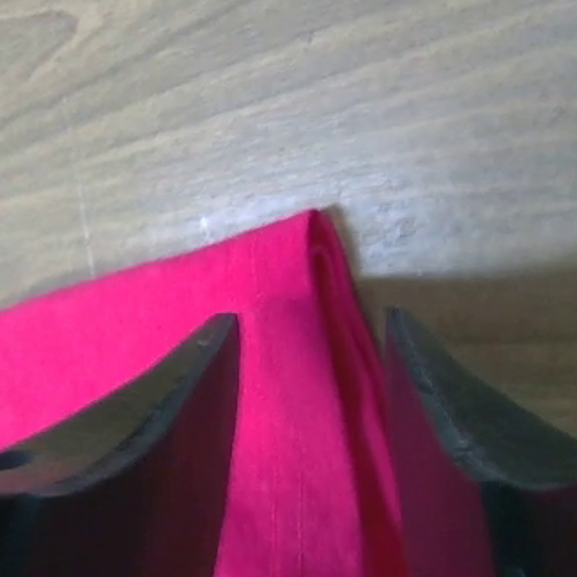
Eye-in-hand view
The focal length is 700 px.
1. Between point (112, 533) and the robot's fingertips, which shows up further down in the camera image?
Point (112, 533)
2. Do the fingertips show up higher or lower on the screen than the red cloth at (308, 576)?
Higher
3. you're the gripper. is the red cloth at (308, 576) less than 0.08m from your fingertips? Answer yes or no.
Yes
